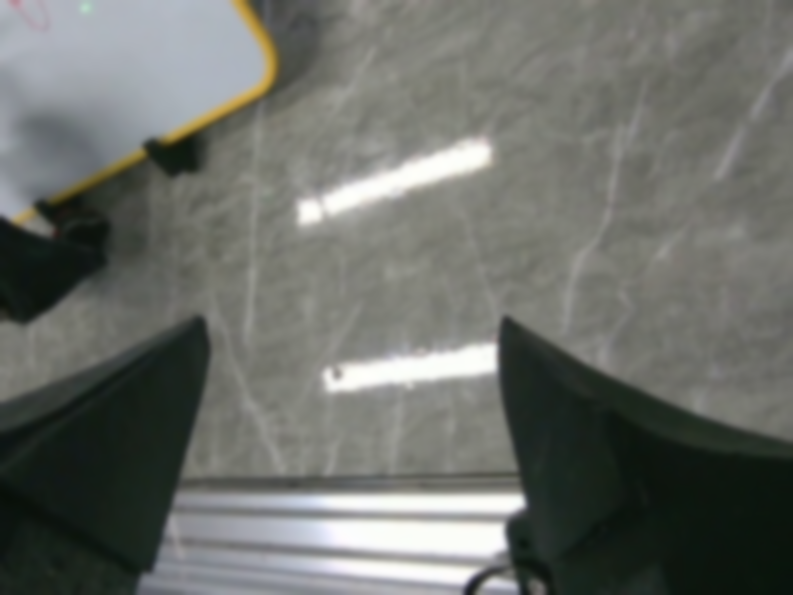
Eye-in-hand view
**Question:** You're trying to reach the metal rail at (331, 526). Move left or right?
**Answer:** For the metal rail at (331, 526), it's left.

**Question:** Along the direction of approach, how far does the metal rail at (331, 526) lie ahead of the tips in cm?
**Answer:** Something like 1.9 cm.

